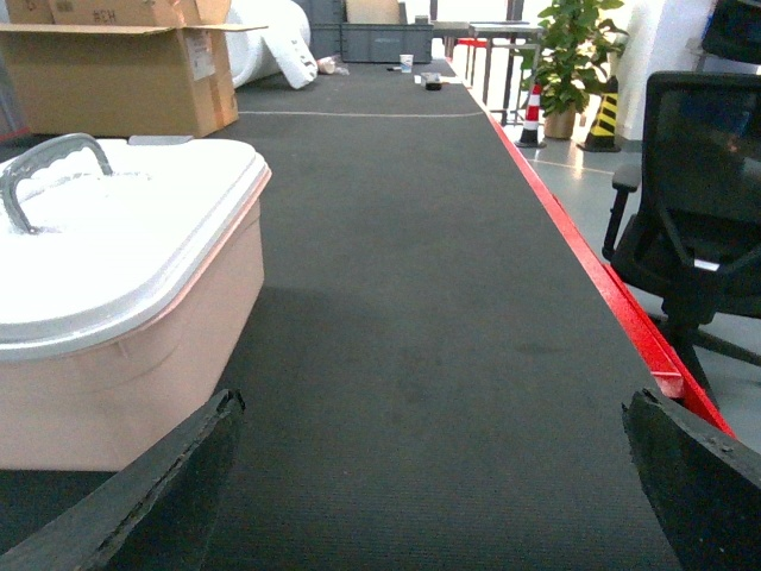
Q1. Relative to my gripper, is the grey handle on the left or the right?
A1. left

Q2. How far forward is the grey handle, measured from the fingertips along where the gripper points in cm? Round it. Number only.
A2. 28

